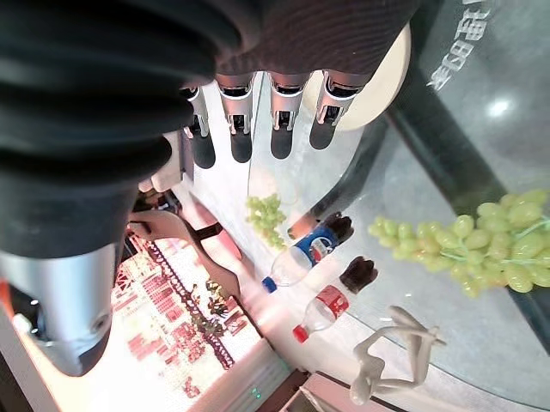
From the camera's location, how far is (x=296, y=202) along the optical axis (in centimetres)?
67.4

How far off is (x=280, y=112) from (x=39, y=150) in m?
0.116

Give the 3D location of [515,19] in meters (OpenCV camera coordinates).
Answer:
(0.232, -0.184, 0.242)

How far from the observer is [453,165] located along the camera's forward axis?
1.149 feet

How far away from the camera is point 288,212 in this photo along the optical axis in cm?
72.2

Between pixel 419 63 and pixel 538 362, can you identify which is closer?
pixel 419 63

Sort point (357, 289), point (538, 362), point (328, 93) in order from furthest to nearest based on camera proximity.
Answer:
point (357, 289), point (538, 362), point (328, 93)

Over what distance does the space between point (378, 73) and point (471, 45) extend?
0.094 metres

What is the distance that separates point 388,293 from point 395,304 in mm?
26

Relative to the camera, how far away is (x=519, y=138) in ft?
0.939

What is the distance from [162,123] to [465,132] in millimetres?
380

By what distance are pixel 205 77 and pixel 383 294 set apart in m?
0.629

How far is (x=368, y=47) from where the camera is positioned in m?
0.077

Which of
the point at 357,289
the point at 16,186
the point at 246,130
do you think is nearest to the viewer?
the point at 16,186

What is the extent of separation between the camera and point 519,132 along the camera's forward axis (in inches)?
11.17

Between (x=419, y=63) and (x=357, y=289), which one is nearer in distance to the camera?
(x=419, y=63)

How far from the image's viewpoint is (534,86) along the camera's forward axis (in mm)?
256

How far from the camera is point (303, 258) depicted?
0.531m

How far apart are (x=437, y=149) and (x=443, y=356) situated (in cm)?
43.4

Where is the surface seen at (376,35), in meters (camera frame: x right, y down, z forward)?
(0.031, -0.050, 0.073)

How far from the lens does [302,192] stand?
2.083 ft

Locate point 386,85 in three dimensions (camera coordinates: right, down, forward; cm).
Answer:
(15.5, -16.8, 33.9)

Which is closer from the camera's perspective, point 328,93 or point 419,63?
point 328,93
